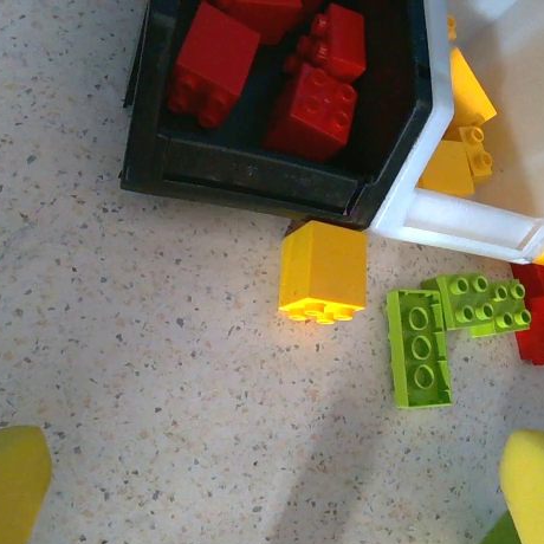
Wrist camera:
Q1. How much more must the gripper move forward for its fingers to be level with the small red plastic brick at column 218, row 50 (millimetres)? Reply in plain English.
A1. Moving straight along its axis, the tool tip reaches the level of the small red plastic brick at column 218, row 50 after 168 mm.

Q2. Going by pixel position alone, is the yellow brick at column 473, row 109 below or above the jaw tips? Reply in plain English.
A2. The yellow brick at column 473, row 109 appears above the jaw tips in the image.

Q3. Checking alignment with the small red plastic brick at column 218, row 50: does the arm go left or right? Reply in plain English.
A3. Relative to my fingers, the small red plastic brick at column 218, row 50 is on my left.

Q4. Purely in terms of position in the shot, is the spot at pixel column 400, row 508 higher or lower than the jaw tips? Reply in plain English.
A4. In the shot, the spot at pixel column 400, row 508 appears lower than the jaw tips.

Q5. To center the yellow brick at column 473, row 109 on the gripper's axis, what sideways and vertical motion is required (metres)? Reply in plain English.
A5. The sideways and vertical offset from the gripper's axis to the yellow brick at column 473, row 109 is 0.121 m right and 0.041 m up.

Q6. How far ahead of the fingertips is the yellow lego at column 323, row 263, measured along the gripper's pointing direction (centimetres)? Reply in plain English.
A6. The remaining forward travel before the fingers are even with the yellow lego at column 323, row 263 is 12.8 cm.

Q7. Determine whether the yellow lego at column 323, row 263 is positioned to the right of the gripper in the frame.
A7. yep

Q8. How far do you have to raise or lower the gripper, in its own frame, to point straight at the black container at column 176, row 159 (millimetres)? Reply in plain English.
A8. The up/down offset of the black container at column 176, row 159 from the tool axis, in the gripper frame, is 33 mm up.

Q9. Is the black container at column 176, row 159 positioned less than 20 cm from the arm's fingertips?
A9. yep

